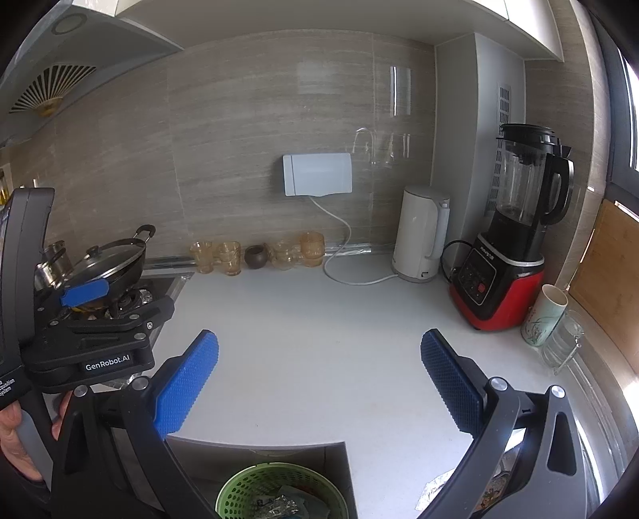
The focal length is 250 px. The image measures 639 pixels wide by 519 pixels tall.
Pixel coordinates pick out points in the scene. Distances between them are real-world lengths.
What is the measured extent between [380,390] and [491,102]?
0.709 m

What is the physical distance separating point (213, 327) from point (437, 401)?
20.08 inches

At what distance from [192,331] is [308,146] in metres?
0.573

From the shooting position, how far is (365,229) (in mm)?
788

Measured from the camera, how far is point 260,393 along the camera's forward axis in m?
0.396

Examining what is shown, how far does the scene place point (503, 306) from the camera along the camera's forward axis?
0.438 m

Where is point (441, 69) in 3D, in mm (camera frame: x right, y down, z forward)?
(368, -583, 498)

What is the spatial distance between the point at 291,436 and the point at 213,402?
0.158 metres

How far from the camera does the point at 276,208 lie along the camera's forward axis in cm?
72.3

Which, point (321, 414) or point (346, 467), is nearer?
point (346, 467)

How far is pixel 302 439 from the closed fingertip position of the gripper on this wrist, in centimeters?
31.1

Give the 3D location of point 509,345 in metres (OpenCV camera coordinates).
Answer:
(0.457, 0.198, 0.436)

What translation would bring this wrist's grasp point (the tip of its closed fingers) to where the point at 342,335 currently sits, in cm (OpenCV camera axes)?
(4.9, 12.1, 39.0)

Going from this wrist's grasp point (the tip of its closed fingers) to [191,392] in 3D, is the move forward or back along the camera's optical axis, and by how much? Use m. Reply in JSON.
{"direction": "back", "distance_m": 0.048}

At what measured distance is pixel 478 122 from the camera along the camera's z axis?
43.6 cm

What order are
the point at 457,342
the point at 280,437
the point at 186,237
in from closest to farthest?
1. the point at 280,437
2. the point at 457,342
3. the point at 186,237

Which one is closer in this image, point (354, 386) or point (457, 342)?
point (354, 386)

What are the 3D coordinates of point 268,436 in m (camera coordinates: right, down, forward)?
(-0.082, 0.281, 0.322)

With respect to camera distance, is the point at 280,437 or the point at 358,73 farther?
the point at 358,73

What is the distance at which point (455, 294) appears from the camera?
0.578 meters

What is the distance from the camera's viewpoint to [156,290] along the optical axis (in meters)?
0.628

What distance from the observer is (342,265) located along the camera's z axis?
0.761m

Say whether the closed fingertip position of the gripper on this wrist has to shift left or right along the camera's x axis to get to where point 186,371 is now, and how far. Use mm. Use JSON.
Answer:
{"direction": "left", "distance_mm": 54}

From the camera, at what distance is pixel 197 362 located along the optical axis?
0.091 metres

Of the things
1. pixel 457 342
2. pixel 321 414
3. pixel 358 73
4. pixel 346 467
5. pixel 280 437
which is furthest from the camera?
pixel 358 73

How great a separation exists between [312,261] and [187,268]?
426mm

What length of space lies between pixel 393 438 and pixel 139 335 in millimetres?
387
